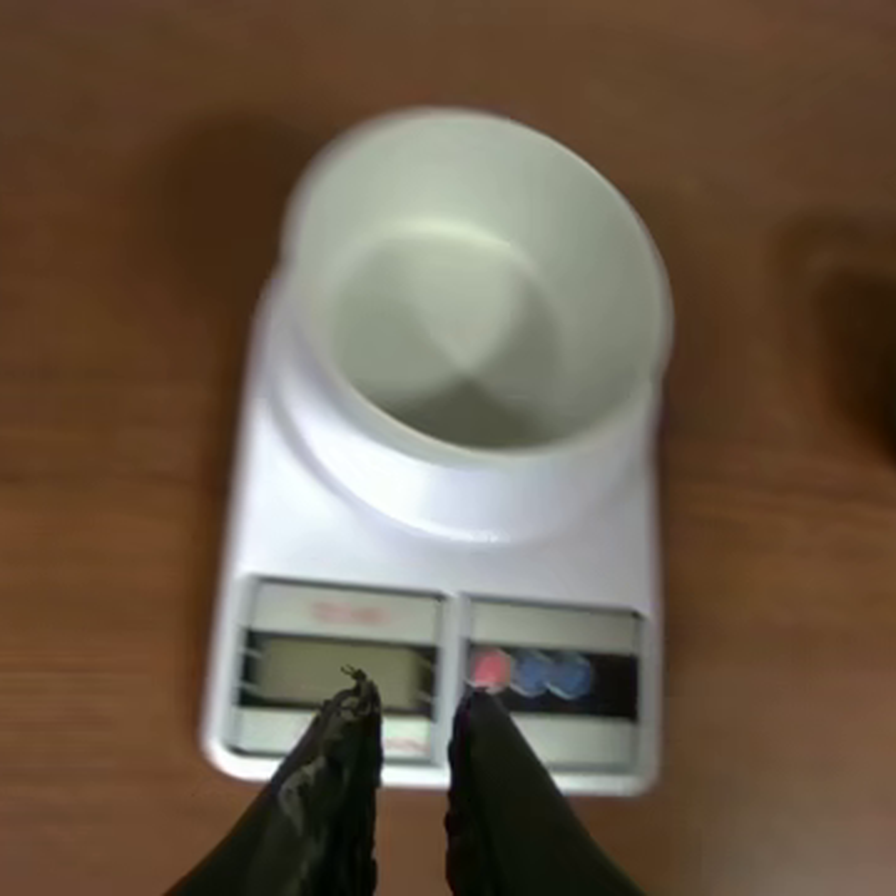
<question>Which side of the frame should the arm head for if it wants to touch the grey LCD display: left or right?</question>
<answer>left</answer>
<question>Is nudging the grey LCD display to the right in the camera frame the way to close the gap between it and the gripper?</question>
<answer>yes</answer>
